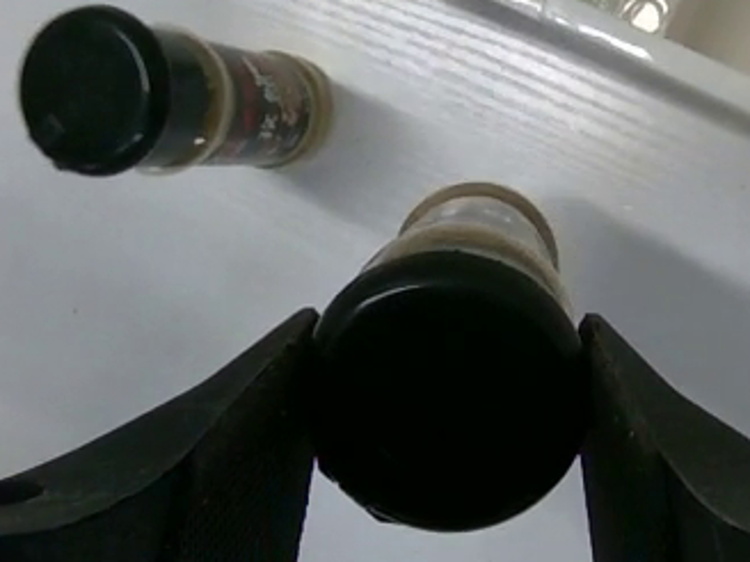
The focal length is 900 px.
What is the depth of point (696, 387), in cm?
28.7
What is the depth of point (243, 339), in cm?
32.2
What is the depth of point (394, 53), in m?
0.30
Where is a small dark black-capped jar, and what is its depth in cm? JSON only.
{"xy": [122, 94], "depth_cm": 20.9}
